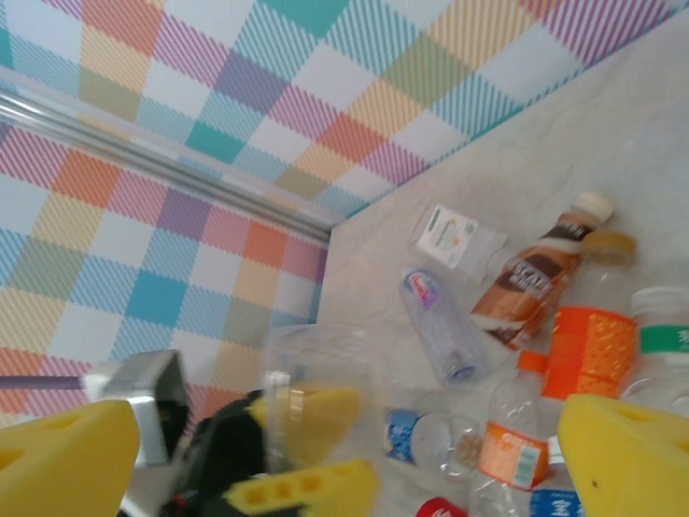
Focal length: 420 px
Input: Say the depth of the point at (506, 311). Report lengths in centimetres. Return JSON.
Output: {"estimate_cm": 39.2}
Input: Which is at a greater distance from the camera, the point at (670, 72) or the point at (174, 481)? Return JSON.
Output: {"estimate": "point at (670, 72)"}
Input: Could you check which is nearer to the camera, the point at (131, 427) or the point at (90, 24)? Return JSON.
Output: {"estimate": "point at (131, 427)"}
